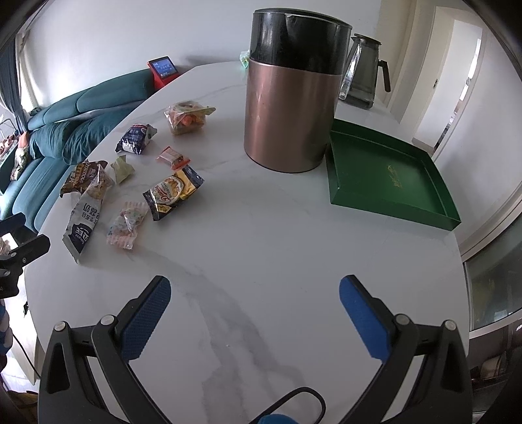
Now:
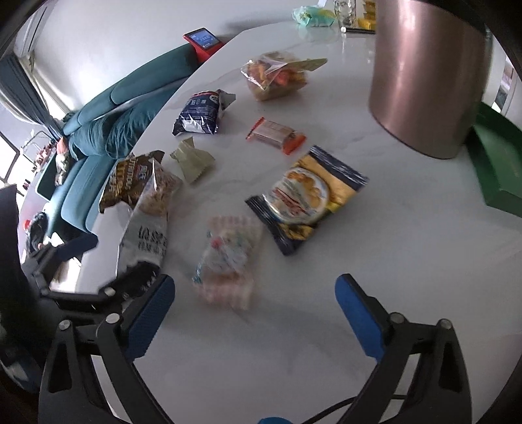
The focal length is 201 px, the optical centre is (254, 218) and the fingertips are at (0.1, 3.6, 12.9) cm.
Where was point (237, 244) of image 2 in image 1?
[133, 215]
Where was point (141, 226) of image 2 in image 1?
[86, 203]
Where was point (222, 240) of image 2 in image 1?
[126, 212]
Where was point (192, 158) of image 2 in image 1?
[122, 168]
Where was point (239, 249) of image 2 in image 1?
[133, 217]
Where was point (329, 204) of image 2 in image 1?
[180, 194]
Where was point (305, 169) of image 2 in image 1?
[176, 177]
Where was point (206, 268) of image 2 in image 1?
[115, 227]
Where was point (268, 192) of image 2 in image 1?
[152, 188]
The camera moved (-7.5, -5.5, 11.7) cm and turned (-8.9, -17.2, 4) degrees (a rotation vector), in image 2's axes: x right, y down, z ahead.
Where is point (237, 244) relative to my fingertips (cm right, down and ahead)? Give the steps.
Match in image 1: (133, 215)
Lens distortion: large, but it has little effect on this depth
Without the rotation = (133, 215) rotated by (8.9, 17.2, -4) degrees = (203, 191)
Parallax in y = 191 - 244 = -53 px
Pixels from centre = 191 - 218 = -27 px
Depth = (focal length × move down - pixels from centre × move ahead) / parallax = (201 × (-5.5) - (-27) × 11.7) / (-53) = (-1105.5 - (-315.9)) / (-53) = -789.6 / (-53) = 14.9 cm
Right of the camera = (x - centre x) × depth / focal length = (237 - 254) × 14.9 / 201 = -1.3 cm
Down from the camera = (y - centre y) × depth / focal length = (244 - 218) × 14.9 / 201 = 1.9 cm
Offset = (right, down, depth) - fingertips = (-1.3, 1.9, 14.9) - (0.1, 3.6, 12.9) = (-1.4, -1.7, 2.0) cm
If I closed now, would that point be between the fingertips? no
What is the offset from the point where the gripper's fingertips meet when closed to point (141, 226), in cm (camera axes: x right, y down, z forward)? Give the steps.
Match in image 1: (86, 203)
Lens distortion: large, but it has little effect on this depth
Without the rotation = (86, 203) rotated by (8.9, 17.2, -4) degrees = (167, 184)
Parallax in y = 184 - 226 = -42 px
Pixels from centre = 184 - 218 = -34 px
Depth = (focal length × move down - pixels from centre × move ahead) / parallax = (201 × (-5.5) - (-34) × 11.7) / (-42) = (-1105.5 - (-397.8)) / (-42) = -707.7 / (-42) = 16.9 cm
Right of the camera ≈ -10.7 cm
Down from the camera ≈ 0.7 cm
Offset = (right, down, depth) - fingertips = (-10.7, 0.7, 16.9) - (0.1, 3.6, 12.9) = (-10.8, -2.9, 4.0) cm
If I closed now, would that point be between the fingertips? no
